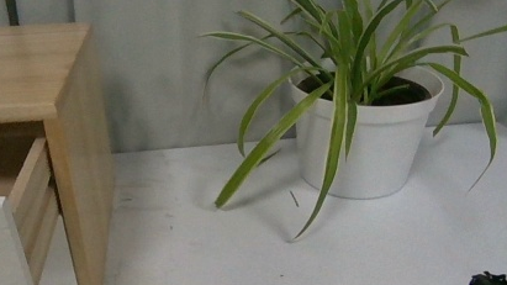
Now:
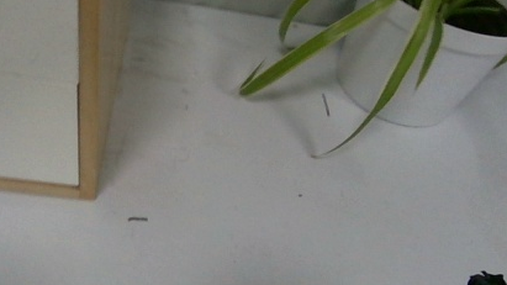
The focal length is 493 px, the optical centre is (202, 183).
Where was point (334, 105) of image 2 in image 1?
[301, 197]
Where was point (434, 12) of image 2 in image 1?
[346, 99]
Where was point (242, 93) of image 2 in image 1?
[217, 205]
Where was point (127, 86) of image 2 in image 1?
[118, 222]
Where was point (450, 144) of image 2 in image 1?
[414, 204]
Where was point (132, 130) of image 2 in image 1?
[126, 255]
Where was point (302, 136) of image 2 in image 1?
[277, 227]
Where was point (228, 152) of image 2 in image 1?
[212, 254]
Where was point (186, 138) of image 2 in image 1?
[174, 251]
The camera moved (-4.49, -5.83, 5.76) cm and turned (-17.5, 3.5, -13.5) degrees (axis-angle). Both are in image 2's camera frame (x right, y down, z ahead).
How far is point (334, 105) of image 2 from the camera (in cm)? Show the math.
In image 1: (301, 197)
Lens distortion: small
Without the rotation = (301, 197) rotated by (17.5, -3.5, 13.5) degrees = (285, 65)
Disparity in x = 285 - 334 = -49 px
Pixels from centre = 285 - 202 = 83 px
Depth = (focal length · move right - pixels from centre · move ahead) / disparity = (493 · (-4.49) - 83 · 5.76) / (-49) = (-2213.57 - 478.08) / (-49) = -2691.65 / (-49) = 54.9 cm
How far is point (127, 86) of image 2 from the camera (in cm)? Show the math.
In image 1: (118, 222)
Lens distortion: small
Without the rotation = (118, 222) rotated by (17.5, -3.5, 13.5) degrees = (95, 45)
Disparity in y = 45 - 86 = -41 px
Pixels from centre = 45 - 183 = -138 px
Depth = (focal length · move down - pixels from centre · move ahead) / disparity = (493 · (-5.83) - (-138) · 5.76) / (-41) = (-2874.19 - (-794.88)) / (-41) = -2079.31 / (-41) = 50.7 cm
